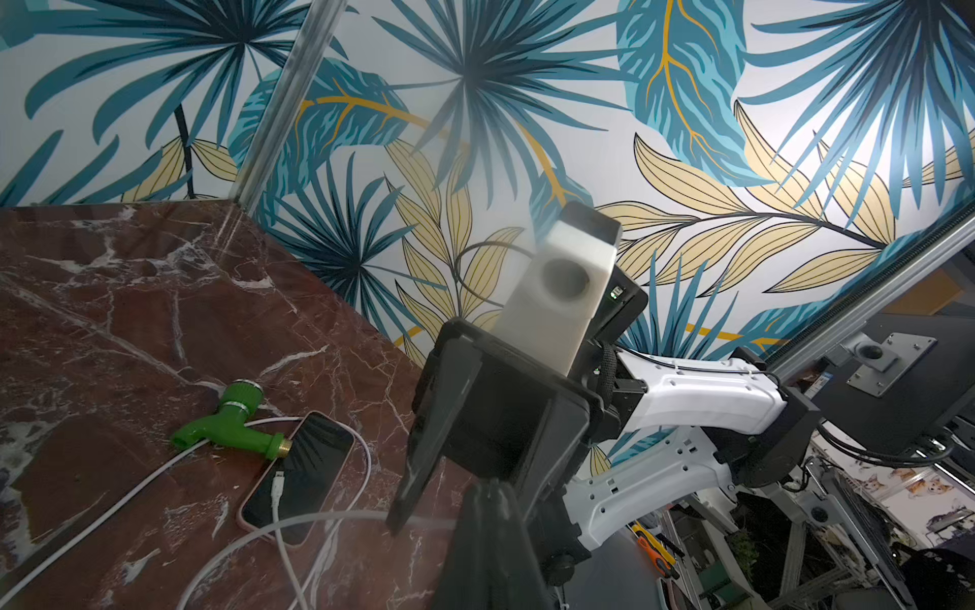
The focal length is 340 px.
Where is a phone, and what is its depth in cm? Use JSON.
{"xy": [313, 462], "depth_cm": 42.1}
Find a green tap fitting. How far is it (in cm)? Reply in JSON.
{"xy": [221, 426], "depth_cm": 36.8}
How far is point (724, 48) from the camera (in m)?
0.527
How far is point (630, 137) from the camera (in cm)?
58.6
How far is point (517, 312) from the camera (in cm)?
18.3
